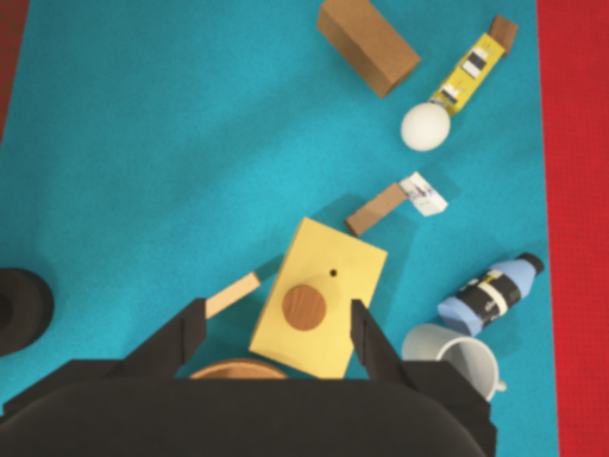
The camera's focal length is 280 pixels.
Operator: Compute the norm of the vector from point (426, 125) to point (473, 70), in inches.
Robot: 4.5 inches
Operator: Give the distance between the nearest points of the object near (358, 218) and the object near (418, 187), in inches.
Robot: 0.2 inches
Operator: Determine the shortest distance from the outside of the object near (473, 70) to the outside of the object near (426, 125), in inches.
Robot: 0.6 inches
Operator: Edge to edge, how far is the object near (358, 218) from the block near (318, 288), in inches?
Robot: 0.5 inches
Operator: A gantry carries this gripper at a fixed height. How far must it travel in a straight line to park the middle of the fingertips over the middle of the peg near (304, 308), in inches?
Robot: 1.3 inches
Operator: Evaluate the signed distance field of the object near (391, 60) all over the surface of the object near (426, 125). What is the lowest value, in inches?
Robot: 1.5 inches
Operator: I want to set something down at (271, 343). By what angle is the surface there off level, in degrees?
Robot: 0°
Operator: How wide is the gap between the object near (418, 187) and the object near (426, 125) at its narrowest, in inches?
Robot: 1.4 inches
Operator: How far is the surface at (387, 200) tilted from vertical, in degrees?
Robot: 89°
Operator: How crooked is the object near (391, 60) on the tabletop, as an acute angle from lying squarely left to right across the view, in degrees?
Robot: 47°
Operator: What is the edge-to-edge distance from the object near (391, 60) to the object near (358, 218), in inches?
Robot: 4.7 inches
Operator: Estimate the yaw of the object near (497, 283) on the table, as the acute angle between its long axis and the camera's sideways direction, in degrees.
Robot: 32°
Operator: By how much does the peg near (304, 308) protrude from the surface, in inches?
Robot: 0.7 inches
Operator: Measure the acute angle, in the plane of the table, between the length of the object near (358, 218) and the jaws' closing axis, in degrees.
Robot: 38°
